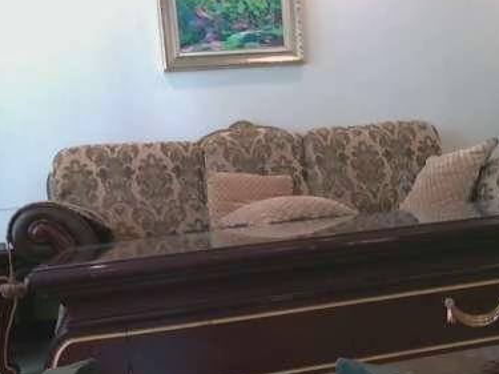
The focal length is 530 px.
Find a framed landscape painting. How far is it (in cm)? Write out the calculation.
Position in the image: (226, 5)
Endpoints: (159, 9), (299, 1)
Size in pixels = √((299 − 159)² + (9 − 1)²) = 140 px
Physical size ≈ 80.2 cm
Depth = focal length × physical size / size in pixels = 530 × 80.2 / 140 = 303.6 cm
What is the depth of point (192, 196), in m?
2.575
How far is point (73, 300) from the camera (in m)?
0.714
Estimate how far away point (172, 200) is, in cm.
255.3
